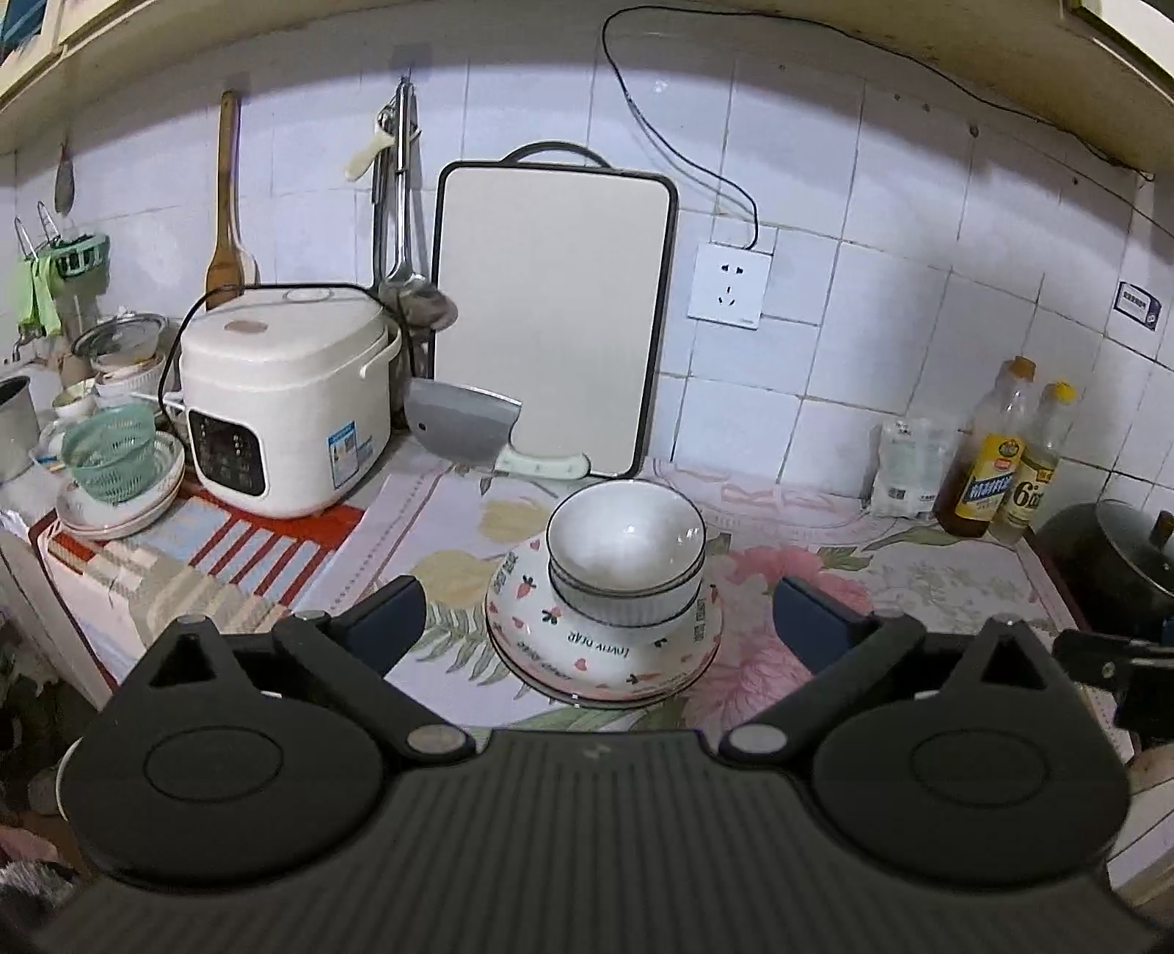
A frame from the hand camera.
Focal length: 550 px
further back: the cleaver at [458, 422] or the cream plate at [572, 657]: the cleaver
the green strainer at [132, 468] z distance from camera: 0.483 meters
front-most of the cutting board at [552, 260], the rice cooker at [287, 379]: the rice cooker
